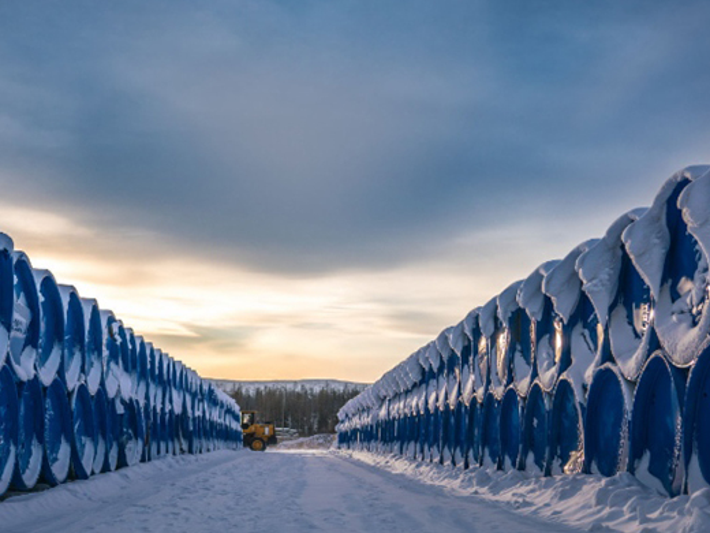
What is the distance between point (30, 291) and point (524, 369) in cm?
678

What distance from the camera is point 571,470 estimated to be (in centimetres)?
880

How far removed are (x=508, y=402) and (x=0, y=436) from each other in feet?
24.2

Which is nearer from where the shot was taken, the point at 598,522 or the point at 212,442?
the point at 598,522

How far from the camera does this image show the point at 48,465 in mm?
9010

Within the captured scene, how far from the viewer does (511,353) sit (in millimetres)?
11825

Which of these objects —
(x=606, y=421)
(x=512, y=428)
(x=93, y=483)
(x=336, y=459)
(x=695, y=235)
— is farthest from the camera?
(x=336, y=459)

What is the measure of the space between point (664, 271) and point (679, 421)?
1293 millimetres

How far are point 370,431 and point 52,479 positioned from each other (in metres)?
24.9

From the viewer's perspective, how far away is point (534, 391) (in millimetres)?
10458

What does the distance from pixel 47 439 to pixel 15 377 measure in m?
1.64

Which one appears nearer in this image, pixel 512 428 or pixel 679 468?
pixel 679 468

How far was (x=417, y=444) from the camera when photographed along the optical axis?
2115cm

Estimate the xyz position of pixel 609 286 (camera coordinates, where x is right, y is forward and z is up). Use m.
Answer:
(2.48, 7.94, -0.20)

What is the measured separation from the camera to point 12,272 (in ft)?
25.4

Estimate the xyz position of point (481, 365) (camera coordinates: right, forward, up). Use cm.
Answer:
(220, 1396, -176)

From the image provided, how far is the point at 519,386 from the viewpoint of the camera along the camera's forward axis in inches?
440

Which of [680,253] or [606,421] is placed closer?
[680,253]

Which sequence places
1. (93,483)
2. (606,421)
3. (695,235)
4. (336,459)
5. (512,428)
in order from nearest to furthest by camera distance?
(695,235)
(606,421)
(93,483)
(512,428)
(336,459)

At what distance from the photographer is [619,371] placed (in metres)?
7.62

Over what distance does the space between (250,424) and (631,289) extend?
3965 cm

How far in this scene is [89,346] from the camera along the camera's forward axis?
10875 millimetres

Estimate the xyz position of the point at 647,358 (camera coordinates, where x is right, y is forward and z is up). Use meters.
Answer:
(2.52, 7.02, -0.81)
